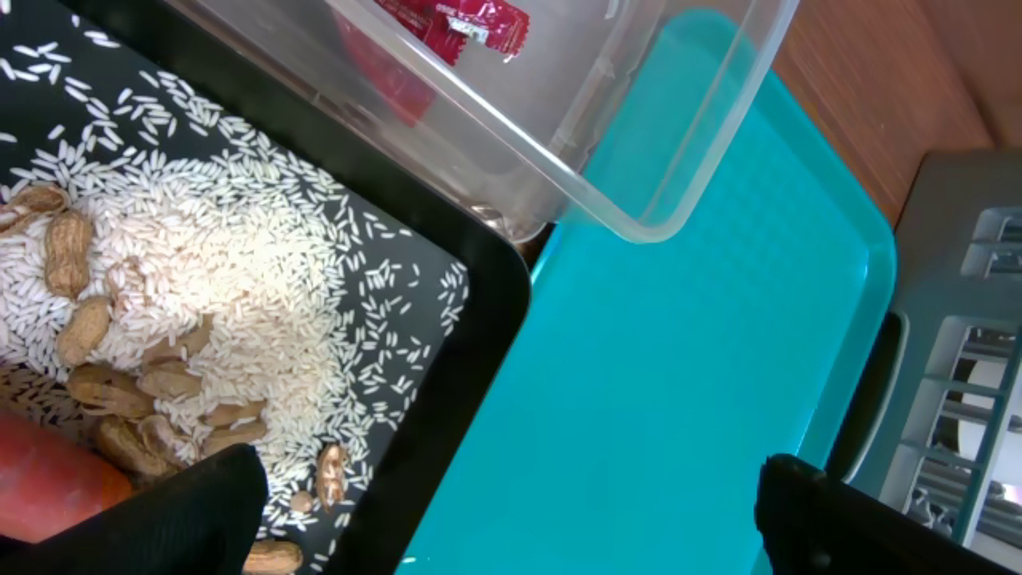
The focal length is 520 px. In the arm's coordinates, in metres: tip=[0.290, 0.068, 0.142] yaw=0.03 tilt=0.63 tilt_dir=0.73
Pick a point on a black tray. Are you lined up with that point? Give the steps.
Black tray: pixel (147, 24)
Going straight down, the gripper lands at: (343, 343)
Gap right in the image ≈ -0.066 m
Gap up in the image ≈ 0.113 m
Image right, in the arm's axes = (cos(yaw), sin(yaw)) = (cos(0.03), sin(0.03)) = (1.000, 0.030)
Image up, in the arm's axes = (-sin(yaw), cos(yaw)) = (-0.030, 1.000)
Move = gap right * image right + gap up * image up = -0.066 * (1.000, 0.030) + 0.113 * (-0.030, 1.000) = (-0.069, 0.111) m
Goal = tip + move = (0.290, 0.068) + (-0.069, 0.111) = (0.221, 0.179) m
Length of the move = sqrt((-0.069)^2 + 0.111^2) = 0.131 m
Lined up (within 0.02 m)? 0.131 >= 0.02, so no
